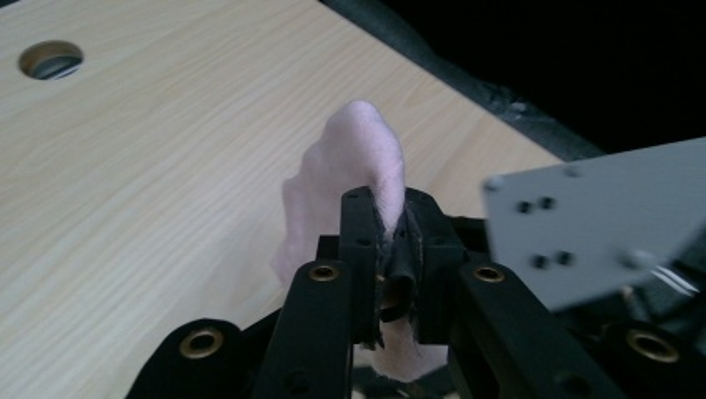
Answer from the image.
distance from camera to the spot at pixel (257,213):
0.284 metres
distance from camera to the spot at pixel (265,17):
0.390 metres
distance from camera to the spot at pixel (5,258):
0.239 metres
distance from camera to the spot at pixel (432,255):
0.079 metres
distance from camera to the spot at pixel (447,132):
0.359 metres
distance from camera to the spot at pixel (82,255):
0.248 metres
